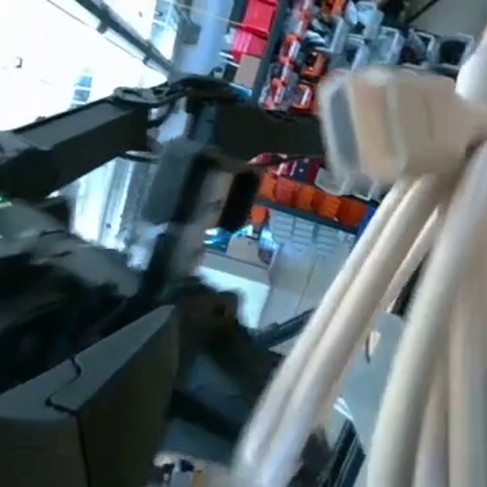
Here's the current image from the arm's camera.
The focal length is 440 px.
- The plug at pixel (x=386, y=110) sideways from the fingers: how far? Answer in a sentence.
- Lining my fingers up with the plug at pixel (x=386, y=110) takes a sideways move of 1.4 centimeters right.
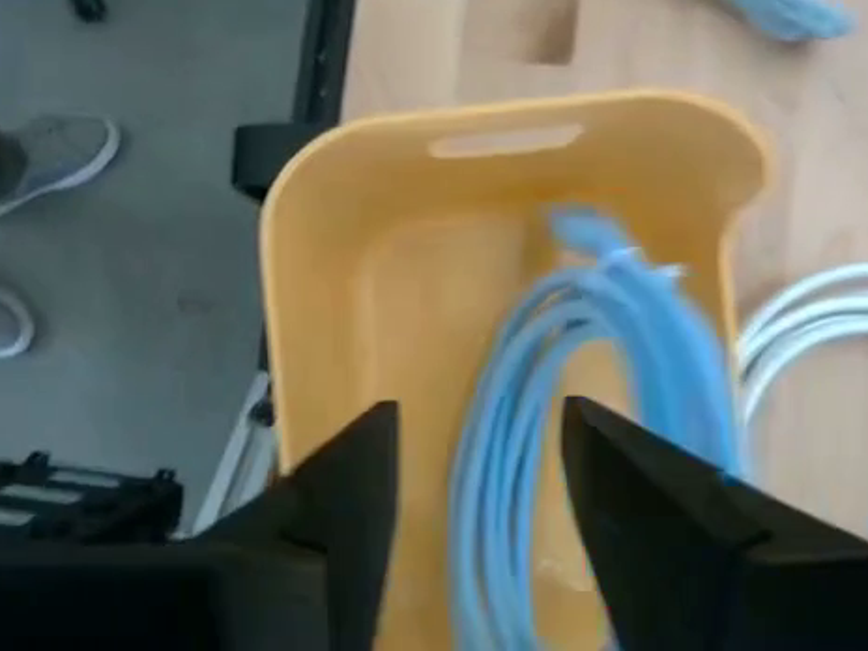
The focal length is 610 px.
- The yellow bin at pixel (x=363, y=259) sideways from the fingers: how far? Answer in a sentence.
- Lining my fingers up with the yellow bin at pixel (x=363, y=259) takes a sideways move of 3.2 centimeters left.
